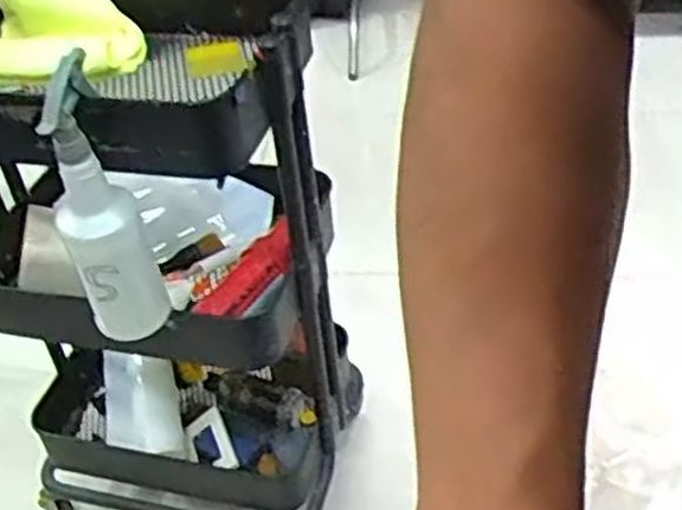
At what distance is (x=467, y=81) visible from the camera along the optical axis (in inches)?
12.04

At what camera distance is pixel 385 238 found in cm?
179.9

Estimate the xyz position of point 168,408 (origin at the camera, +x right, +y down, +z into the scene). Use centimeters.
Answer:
(-24.1, 21.6, 124.2)

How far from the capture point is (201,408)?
4.308ft

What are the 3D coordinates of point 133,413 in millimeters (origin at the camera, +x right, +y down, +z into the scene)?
(-293, 224, 1251)

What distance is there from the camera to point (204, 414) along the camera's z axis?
51.51 inches

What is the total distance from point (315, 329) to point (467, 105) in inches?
34.81

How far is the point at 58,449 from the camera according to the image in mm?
1257

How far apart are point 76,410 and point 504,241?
1145 millimetres

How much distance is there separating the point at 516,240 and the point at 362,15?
2107 mm

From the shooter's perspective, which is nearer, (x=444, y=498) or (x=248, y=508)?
(x=444, y=498)

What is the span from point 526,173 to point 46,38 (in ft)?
2.853

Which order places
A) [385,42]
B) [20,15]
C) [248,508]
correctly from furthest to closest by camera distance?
[385,42]
[248,508]
[20,15]

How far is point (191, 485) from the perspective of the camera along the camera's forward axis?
1218mm

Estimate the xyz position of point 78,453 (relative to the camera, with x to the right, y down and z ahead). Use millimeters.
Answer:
(-374, 283, 1260)

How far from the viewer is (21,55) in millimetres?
1053

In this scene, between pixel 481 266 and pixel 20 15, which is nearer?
pixel 481 266

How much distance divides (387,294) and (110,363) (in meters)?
0.680

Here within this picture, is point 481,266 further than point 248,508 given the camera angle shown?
No

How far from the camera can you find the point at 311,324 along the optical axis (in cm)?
115.5

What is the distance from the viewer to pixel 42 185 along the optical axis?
1193 mm

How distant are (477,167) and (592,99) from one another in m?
0.059

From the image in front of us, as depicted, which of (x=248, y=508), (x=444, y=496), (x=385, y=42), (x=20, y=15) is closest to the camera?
(x=444, y=496)
